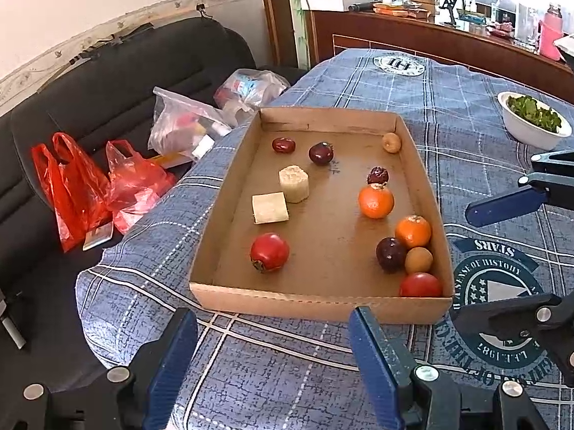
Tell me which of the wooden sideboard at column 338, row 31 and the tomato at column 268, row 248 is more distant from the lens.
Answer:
the wooden sideboard
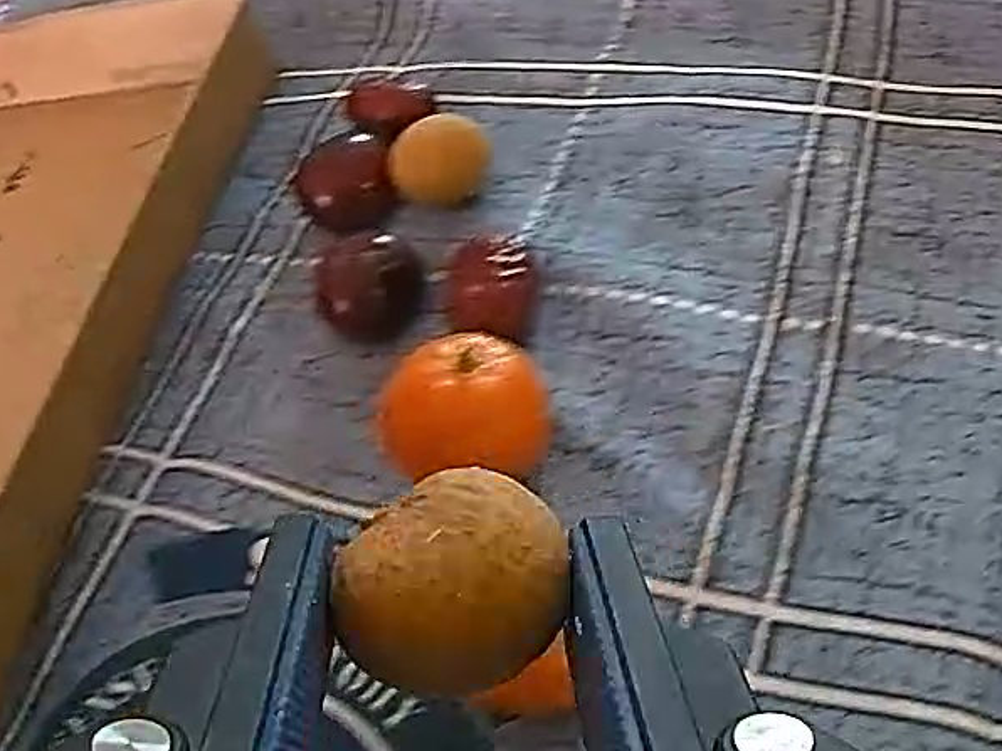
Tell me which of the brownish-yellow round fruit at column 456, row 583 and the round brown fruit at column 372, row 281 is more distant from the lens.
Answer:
the round brown fruit
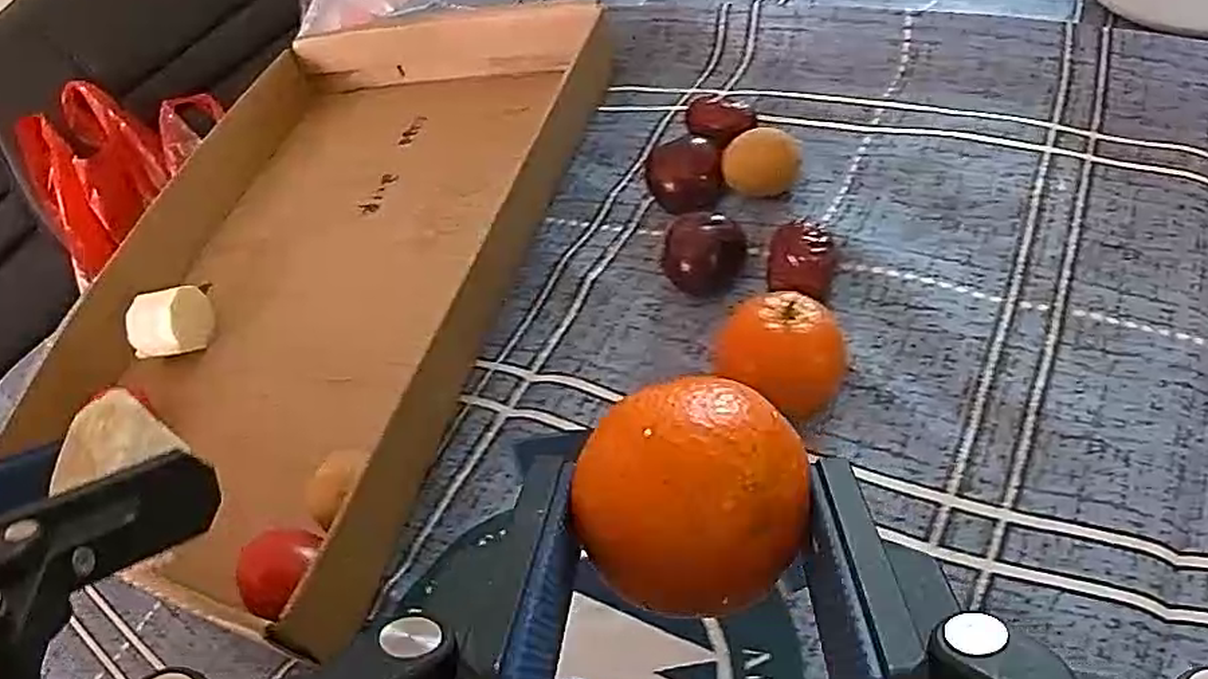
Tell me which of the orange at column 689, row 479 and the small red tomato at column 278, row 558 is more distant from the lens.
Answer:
the small red tomato
